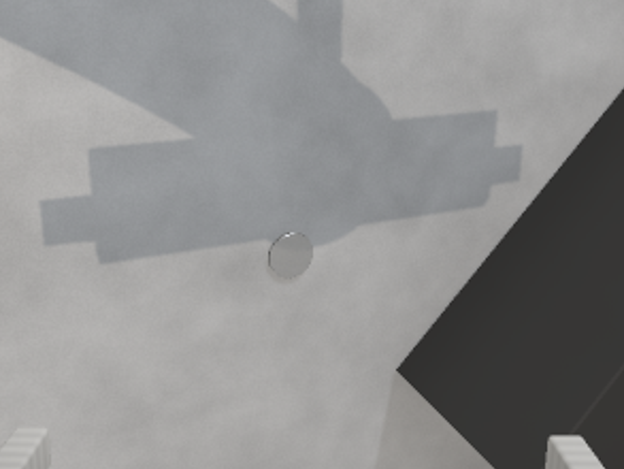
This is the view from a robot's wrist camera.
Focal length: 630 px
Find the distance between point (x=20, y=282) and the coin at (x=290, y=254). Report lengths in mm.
97 mm
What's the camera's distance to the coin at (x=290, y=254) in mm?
247 mm
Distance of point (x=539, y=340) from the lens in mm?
250 mm
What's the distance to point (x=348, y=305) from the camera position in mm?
269 mm
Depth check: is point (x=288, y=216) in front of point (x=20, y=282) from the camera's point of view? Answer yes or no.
No
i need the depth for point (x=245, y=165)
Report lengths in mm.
229 mm
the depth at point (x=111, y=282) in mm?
223 mm
